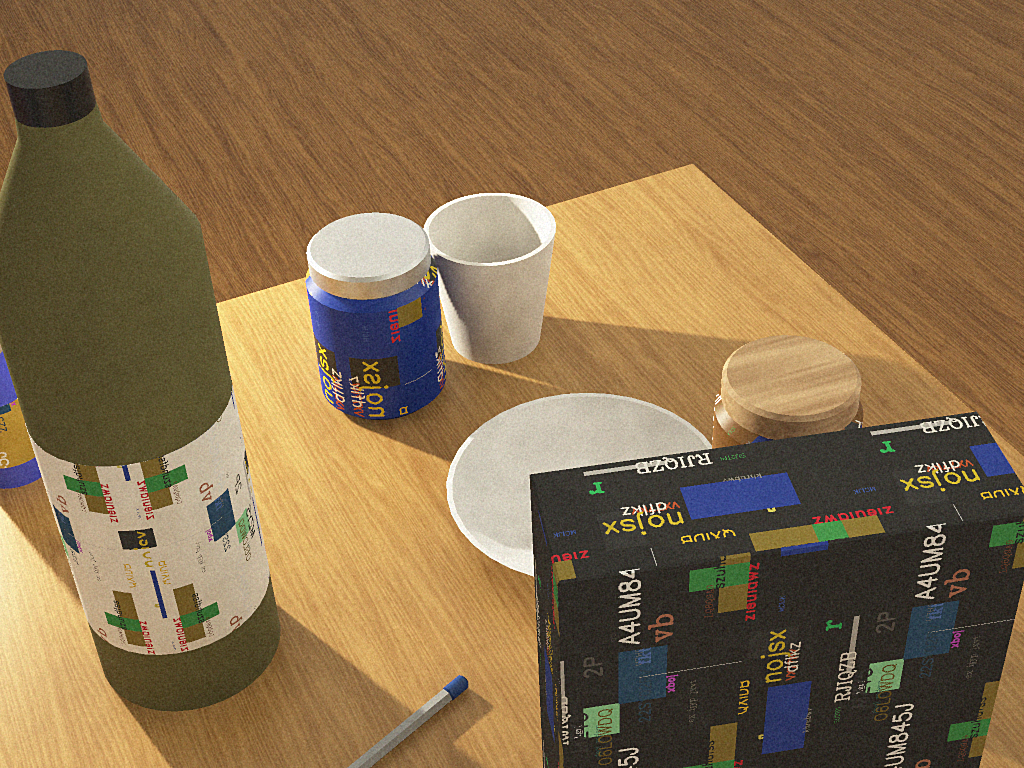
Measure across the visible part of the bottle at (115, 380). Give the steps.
Real size: about 8.5 cm
Edge pixels: (18, 400), (226, 358)
Size in the image = sqrt((226 - 18)^2 + (400 - 358)^2) = 212 px
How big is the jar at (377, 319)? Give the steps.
Real size: about 11.7 cm
Edge pixels: (362, 213), (391, 418)
Size in the image = sqrt((391 - 362)^2 + (418 - 213)^2) = 207 px
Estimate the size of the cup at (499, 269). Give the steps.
Real size: about 10.1 cm
Edge pixels: (482, 193), (520, 358)
Size in the image = sqrt((520 - 482)^2 + (358 - 193)^2) = 169 px
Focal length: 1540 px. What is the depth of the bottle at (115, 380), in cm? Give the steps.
Distance = focal length * real size / size in the image = 1540 * 8.5 / 212 = 61.7 cm
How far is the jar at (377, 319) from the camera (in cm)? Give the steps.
Distance = focal length * real size / size in the image = 1540 * 11.7 / 207 = 87.0 cm
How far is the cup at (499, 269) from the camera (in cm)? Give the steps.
Distance = focal length * real size / size in the image = 1540 * 10.1 / 169 = 92.0 cm
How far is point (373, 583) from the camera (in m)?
0.786
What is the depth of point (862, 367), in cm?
90.5
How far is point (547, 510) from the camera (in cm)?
52.5
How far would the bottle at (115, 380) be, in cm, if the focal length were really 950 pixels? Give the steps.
Distance = focal length * real size / size in the image = 950 * 8.5 / 212 = 38.1 cm
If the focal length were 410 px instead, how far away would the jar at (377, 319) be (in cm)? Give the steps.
Distance = focal length * real size / size in the image = 410 * 11.7 / 207 = 23.2 cm
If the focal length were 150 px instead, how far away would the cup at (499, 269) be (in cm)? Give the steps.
Distance = focal length * real size / size in the image = 150 * 10.1 / 169 = 9.0 cm
